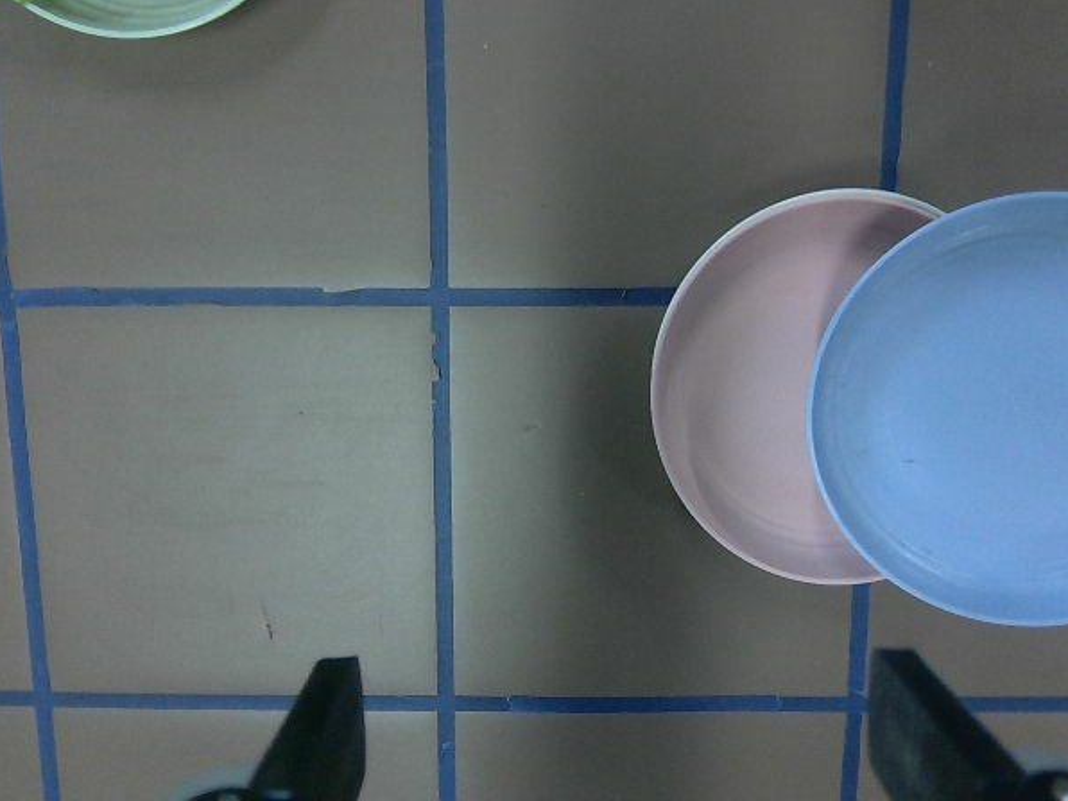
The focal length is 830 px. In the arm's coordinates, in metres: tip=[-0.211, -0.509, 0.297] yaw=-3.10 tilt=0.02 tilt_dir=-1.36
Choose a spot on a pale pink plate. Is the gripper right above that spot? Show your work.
Pale pink plate: at (749, 312)
Spot straight below the gripper: (574, 425)
Offset right in the image ≈ 0.097 m
Offset up in the image ≈ 0.062 m
Image right, in the arm's axes = (cos(yaw), sin(yaw)) = (cos(-3.10), sin(-3.10)) = (-0.999, -0.042)
Image up, in the arm's axes = (-sin(yaw), cos(yaw)) = (0.042, -0.999)
Move = offset right × image right + offset up × image up = 0.097 × (-0.999, -0.042) + 0.062 × (0.042, -0.999) = (-0.094, -0.066) m
Goal = tip + move = (-0.211, -0.509) + (-0.094, -0.066) = (-0.305, -0.575) m
Distance to move = √((-0.094)² + (-0.066)²) = 0.115 m
Lined up (within 0.02 m)? 0.115 ≥ 0.02, so no
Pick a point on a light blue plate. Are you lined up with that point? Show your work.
Light blue plate: at (961, 405)
Spot straight below the gripper: (574, 425)
Offset right in the image ≈ 0.202 m
Offset up in the image ≈ 0.011 m
Image right, in the arm's axes = (cos(yaw), sin(yaw)) = (cos(-3.10), sin(-3.10)) = (-0.999, -0.042)
Image up, in the arm's axes = (-sin(yaw), cos(yaw)) = (0.042, -0.999)
Move = offset right × image right + offset up × image up = 0.202 × (-0.999, -0.042) + 0.011 × (0.042, -0.999) = (-0.201, -0.019) m
Goal = tip + move = (-0.211, -0.509) + (-0.201, -0.019) = (-0.412, -0.528) m
Distance to move = √((-0.201)² + (-0.019)²) = 0.202 m
Lined up (within 0.02 m)? 0.202 ≥ 0.02, so no
